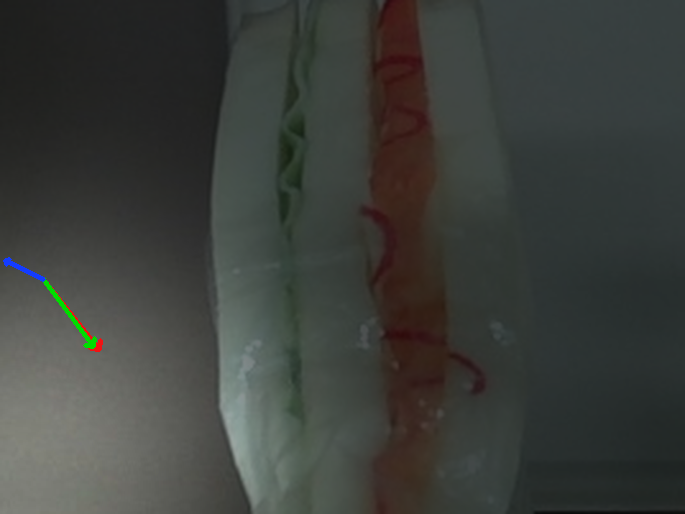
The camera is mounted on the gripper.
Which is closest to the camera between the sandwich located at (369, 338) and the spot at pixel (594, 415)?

The sandwich located at (369, 338).

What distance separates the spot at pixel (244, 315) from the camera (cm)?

Approximately 13.7 cm.

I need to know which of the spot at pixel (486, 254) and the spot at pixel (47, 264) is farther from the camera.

The spot at pixel (47, 264).

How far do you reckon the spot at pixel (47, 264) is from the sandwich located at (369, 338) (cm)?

Approximately 34.1 cm.

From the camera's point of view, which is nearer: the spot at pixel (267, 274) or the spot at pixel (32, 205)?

The spot at pixel (267, 274).

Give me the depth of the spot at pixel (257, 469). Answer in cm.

Approximately 13.3 cm.

